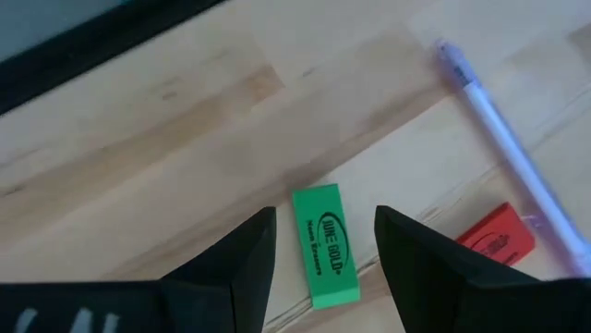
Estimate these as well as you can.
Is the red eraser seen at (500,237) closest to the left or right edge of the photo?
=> right
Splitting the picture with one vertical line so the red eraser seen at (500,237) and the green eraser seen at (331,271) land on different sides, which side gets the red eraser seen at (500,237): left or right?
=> right
